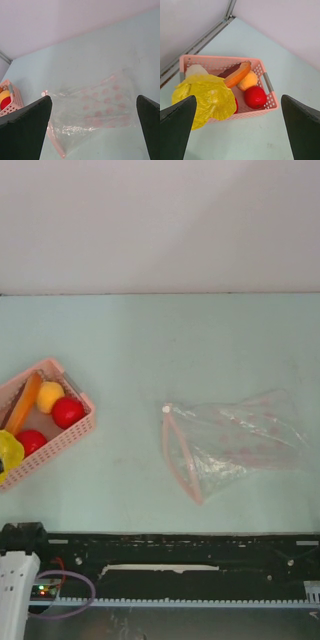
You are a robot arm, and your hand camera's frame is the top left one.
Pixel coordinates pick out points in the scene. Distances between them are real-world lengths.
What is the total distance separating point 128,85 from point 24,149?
1.434 ft

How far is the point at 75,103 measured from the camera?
0.551m

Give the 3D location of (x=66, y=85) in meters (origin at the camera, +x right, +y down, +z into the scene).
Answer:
(-0.057, 0.023, 0.639)

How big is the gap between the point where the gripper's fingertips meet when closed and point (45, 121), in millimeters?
52

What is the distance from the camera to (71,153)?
445mm

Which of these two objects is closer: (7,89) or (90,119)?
(90,119)

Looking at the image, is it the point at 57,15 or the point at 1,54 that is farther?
the point at 1,54

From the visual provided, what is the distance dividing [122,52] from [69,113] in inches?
12.80

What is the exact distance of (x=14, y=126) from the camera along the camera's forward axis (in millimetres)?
85

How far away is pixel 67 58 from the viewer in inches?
29.76

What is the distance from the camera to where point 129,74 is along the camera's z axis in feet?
1.659

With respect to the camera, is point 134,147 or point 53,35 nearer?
point 134,147

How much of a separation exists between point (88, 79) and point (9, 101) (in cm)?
36.1

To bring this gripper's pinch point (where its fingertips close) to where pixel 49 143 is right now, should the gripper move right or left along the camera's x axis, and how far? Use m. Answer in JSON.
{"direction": "left", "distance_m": 0.120}

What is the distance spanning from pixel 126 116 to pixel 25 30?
76.1 centimetres

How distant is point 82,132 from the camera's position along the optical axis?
0.465 metres

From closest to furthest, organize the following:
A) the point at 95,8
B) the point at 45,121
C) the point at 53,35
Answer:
the point at 45,121
the point at 95,8
the point at 53,35

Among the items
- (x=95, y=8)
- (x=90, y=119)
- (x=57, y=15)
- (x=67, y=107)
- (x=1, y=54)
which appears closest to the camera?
(x=90, y=119)

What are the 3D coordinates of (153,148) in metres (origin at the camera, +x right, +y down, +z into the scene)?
(0.055, 0.051, 0.101)

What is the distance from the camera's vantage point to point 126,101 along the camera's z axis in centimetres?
45.1

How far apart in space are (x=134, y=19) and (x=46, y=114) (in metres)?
0.705

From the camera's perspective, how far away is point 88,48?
71.9 cm

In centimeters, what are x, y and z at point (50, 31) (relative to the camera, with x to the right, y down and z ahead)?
(-16.8, -28.5, 85.5)

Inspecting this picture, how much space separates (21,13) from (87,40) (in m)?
0.385

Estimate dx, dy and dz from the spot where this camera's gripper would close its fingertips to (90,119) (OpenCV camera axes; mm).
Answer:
(21, 114, 331)

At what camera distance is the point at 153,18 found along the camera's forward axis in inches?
24.40

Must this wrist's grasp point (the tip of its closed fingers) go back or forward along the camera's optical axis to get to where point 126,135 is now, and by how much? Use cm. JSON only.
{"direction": "forward", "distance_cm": 24.5}
